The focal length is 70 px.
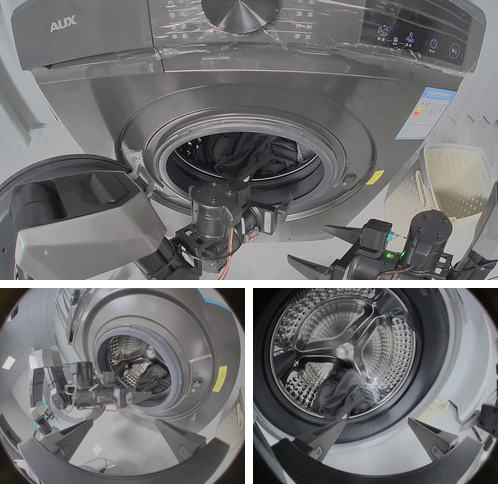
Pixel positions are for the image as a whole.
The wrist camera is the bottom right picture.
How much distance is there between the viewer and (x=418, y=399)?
12.7 centimetres

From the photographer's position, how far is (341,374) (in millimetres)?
212

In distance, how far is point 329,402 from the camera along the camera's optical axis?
15.4cm

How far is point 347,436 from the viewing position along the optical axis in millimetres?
126

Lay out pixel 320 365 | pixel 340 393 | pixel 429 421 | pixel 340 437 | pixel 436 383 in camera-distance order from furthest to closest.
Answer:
pixel 429 421
pixel 320 365
pixel 340 393
pixel 340 437
pixel 436 383

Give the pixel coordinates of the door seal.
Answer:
[431,339]

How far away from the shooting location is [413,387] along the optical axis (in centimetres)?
14.1

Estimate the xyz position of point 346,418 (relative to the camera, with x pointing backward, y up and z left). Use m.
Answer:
(-0.157, -0.088, 0.075)

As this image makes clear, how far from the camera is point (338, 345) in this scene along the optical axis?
0.715 ft

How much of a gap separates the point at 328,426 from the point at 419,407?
16.8cm

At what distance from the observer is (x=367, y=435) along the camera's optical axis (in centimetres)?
13.8

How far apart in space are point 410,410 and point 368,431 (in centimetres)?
11.3

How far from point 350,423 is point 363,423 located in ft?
0.11

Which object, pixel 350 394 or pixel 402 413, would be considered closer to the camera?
pixel 402 413

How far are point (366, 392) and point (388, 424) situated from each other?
0.13 m

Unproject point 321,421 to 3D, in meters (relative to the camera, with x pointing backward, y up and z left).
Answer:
(-0.119, -0.085, 0.130)

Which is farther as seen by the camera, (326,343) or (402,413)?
(326,343)

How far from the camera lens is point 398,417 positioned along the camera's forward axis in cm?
15.1
